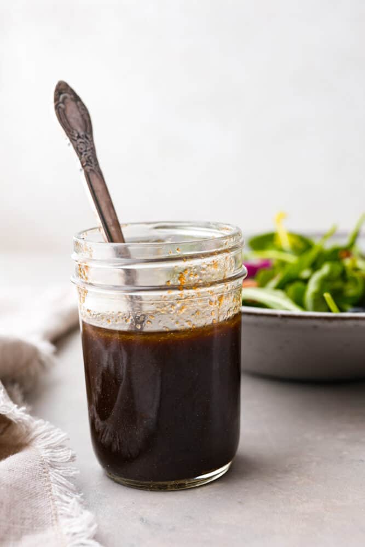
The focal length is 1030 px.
how long the mason jar rim @ (163,247) is? Report lengths in cm. about 7.0 cm
how long the jar base @ (172,484) is? Report lengths in cm. about 4.8 cm
how long the glass mason jar @ (162,349) is? Report lengths in cm. about 10.8 cm
How wide do my fingers need to spread to hold the glass mason jar @ (162,349)? Report lengths in cm. about 6.3 cm
Looking at the picture, what's the actual width of the dark balsamic vinaigrette @ (163,399)? Report lengths in cm. about 6.2 cm
From where this photo was taken, how far away is the mason jar rim @ (163,247)? Report lengths in cm. about 42.6 cm
Please compute the straight-line distance between the jar base @ (172,484) and the mason jar rim @ (163,247). Report lengths in cm. about 9.7 cm
